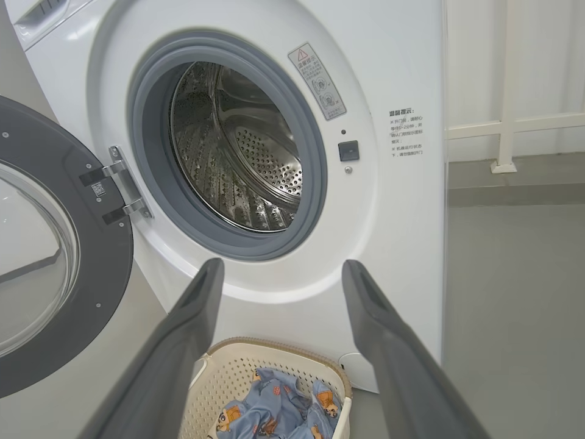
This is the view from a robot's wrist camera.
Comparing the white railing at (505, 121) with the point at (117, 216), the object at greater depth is the white railing at (505, 121).
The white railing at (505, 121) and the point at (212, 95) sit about 938 millimeters from each other.
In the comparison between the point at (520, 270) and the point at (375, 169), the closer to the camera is the point at (375, 169).
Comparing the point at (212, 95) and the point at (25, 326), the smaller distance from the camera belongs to the point at (25, 326).
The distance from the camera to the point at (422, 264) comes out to 367 millimeters.
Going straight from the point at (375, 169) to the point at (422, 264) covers 128 millimeters.
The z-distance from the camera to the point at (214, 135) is 805 millimeters.
